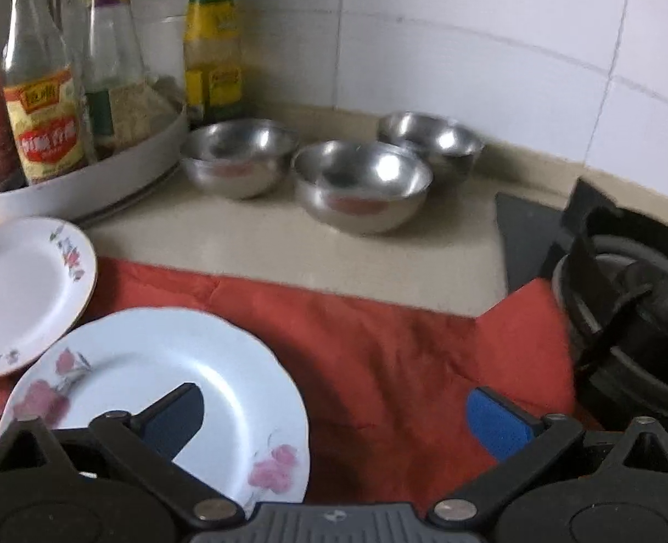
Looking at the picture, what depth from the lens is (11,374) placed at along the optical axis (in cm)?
19.9

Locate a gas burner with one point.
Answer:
(661, 319)

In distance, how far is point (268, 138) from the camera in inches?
15.54

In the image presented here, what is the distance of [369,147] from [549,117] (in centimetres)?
23.9

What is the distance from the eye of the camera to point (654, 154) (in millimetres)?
388

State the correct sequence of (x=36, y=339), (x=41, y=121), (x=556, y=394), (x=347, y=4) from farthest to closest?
(x=347, y=4) > (x=41, y=121) > (x=36, y=339) > (x=556, y=394)

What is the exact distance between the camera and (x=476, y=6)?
1.192 ft

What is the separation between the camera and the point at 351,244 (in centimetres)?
33.6

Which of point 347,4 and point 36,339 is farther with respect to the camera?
point 347,4

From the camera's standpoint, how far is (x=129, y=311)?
0.232 m

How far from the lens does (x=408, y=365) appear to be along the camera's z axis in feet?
0.767

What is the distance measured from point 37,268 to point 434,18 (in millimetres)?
467

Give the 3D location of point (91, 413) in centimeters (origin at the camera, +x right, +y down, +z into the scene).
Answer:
(-13.3, 7.6, 18.6)

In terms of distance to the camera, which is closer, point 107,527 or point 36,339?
point 107,527

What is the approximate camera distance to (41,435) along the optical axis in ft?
0.207

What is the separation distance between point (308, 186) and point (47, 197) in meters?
0.236

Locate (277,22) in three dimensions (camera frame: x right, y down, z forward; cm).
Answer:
(-6.9, -30.5, 43.1)

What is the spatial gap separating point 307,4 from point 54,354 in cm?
44.4
